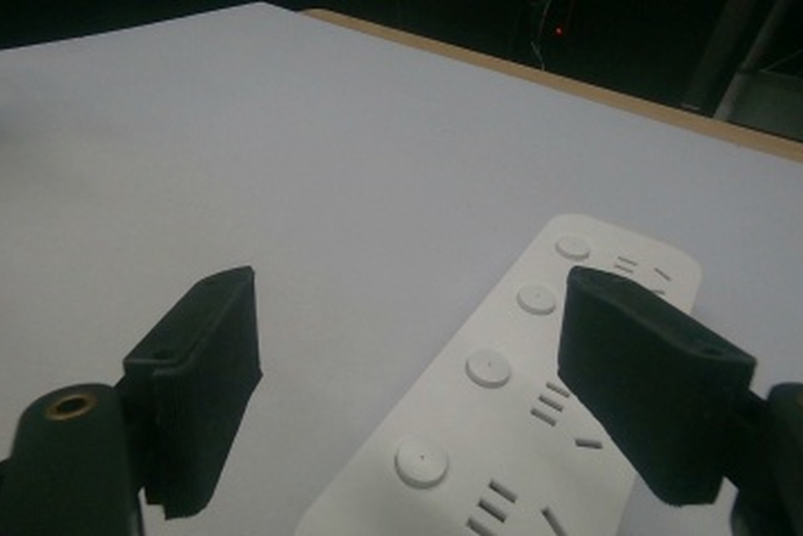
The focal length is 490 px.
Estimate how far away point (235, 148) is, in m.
0.35
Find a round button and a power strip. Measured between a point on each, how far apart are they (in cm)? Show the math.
Round button: pixel (420, 456), depth ≈ 13.5 cm
Power strip: pixel (489, 458), depth ≈ 13.6 cm
Offset in the image plane ≈ 2.0 cm
Depth offset = 13.6 - 13.5 = 0.1 cm
Distance = sqrt(offset in the image plane^2 + depth offset^2) = sqrt(2.0^2 + 0.1^2) = 2.0 cm
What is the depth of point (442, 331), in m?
0.22
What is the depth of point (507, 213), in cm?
28.9
